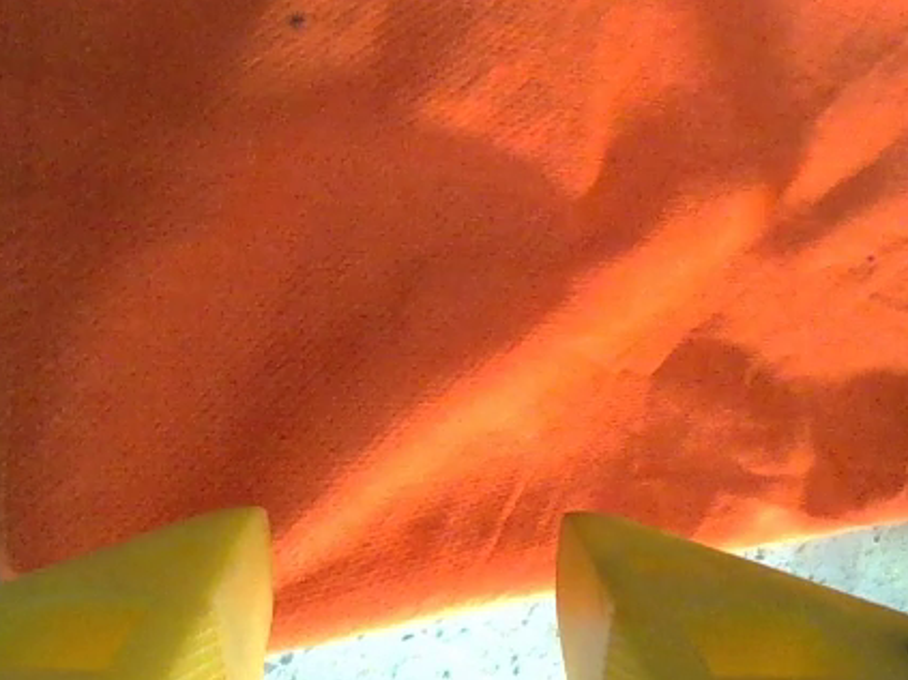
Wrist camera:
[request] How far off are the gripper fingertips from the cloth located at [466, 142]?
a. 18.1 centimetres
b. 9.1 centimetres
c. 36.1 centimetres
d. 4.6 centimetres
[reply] b
